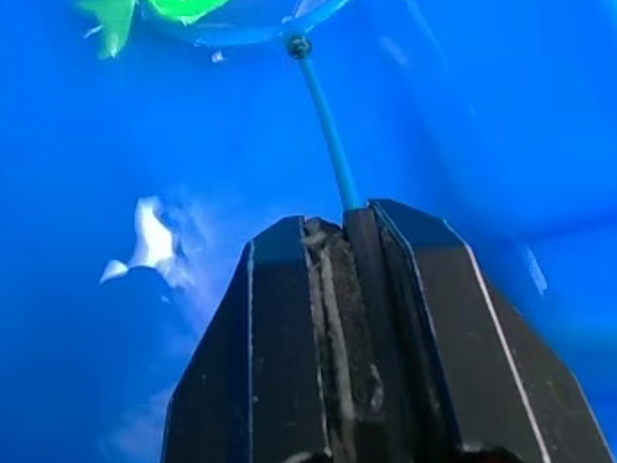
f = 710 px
Of the spot at (395, 221) and the spot at (63, 131), which one is farther from the camera? -> the spot at (63, 131)
Of the spot at (366, 277) and the spot at (176, 322), which one is farther from the camera? -> the spot at (176, 322)
Range to the spot at (137, 119)? -> 173 mm
Depth reading at the spot at (273, 196)? -> 182 mm
What's the camera depth reading for the spot at (92, 135)? -> 170 mm
Let me check the distance from the spot at (395, 221) to the spot at (92, 135). -> 110 mm
